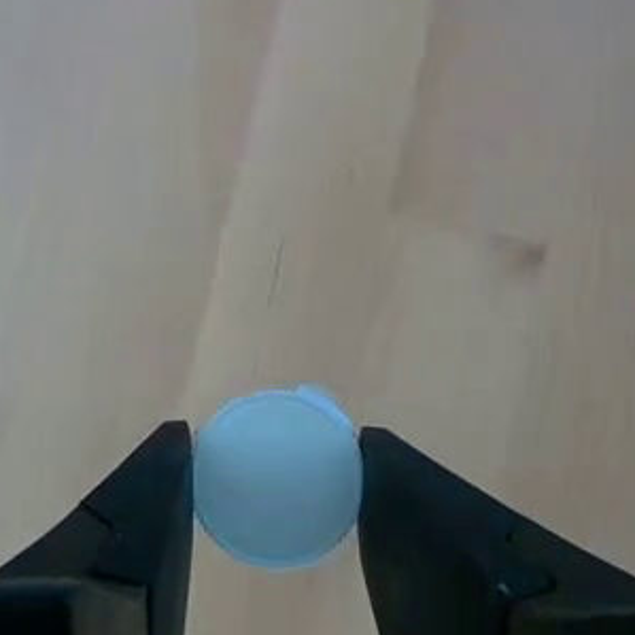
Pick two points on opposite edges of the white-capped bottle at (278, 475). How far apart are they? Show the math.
Physical span: about 2.6 cm
Endpoints: (278, 389), (278, 568)
Apparent span = 568 - 389 = 179 px
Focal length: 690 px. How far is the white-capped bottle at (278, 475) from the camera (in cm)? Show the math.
Distance = focal length * physical span / apparent span = 690 * 2.6 / 179 = 10.0 cm
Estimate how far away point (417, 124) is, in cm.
20.7
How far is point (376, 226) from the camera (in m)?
0.203
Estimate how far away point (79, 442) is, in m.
0.198
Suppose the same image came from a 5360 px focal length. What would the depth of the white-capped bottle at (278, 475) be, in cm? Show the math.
Distance = focal length * physical span / apparent span = 5360 * 2.6 / 179 = 77.9 cm
